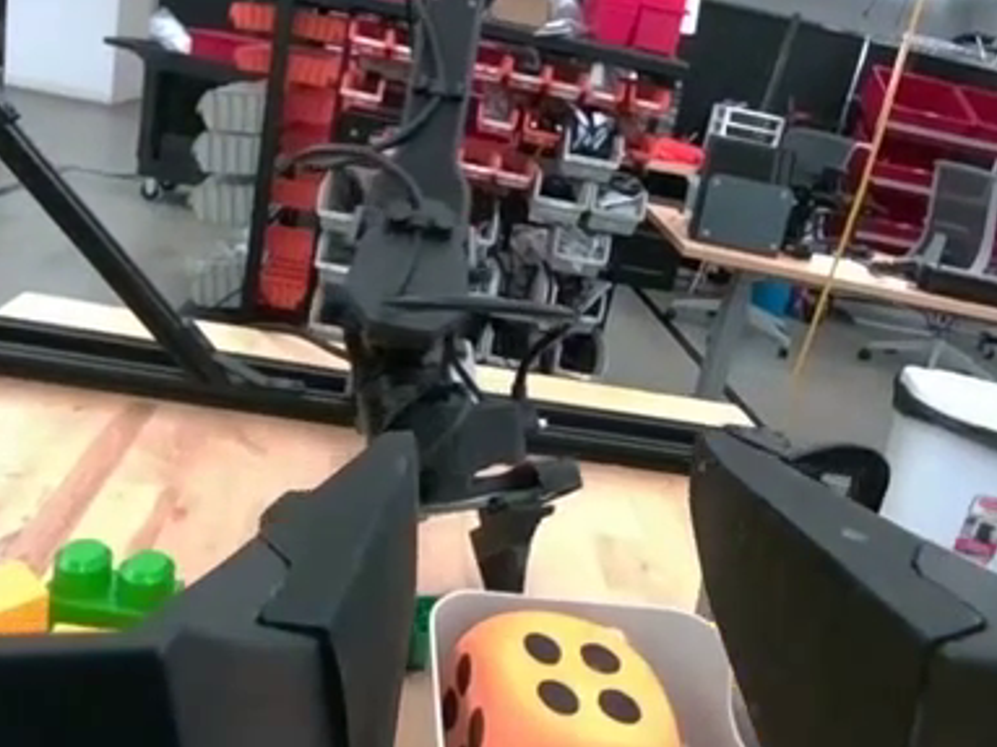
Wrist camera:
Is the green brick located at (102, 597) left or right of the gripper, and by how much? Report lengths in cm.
Left: 20.0 cm
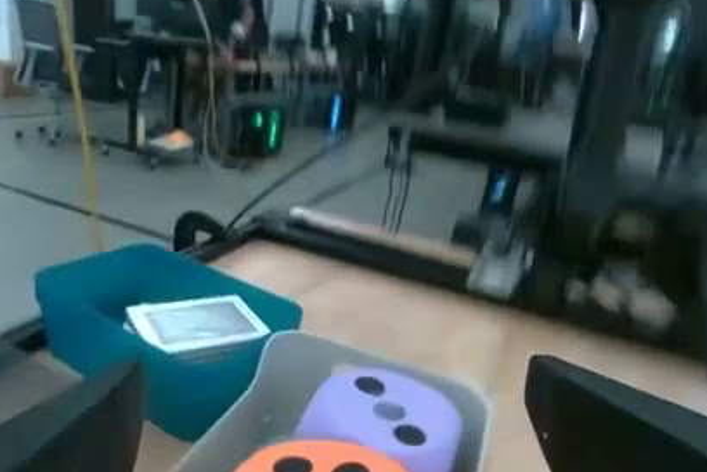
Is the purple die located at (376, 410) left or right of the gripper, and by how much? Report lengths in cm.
Right: 4.1 cm
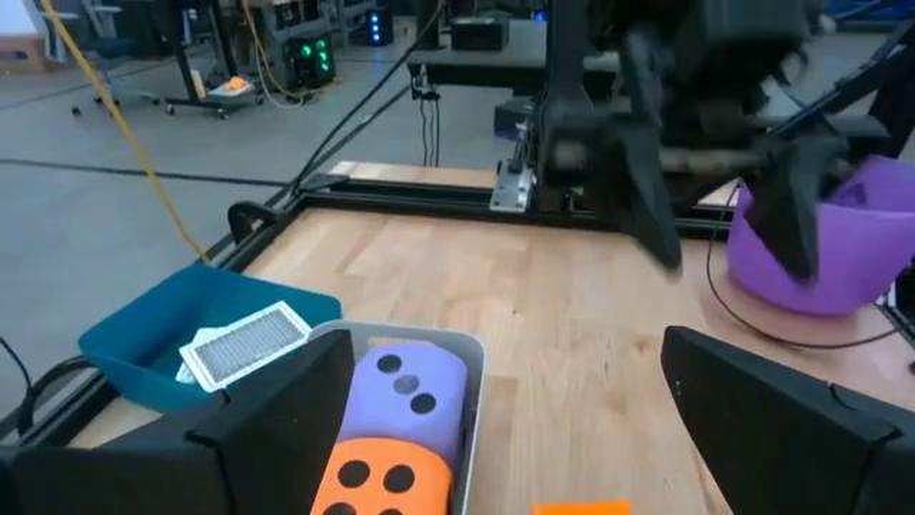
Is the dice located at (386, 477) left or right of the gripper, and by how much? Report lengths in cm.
Left: 5.2 cm
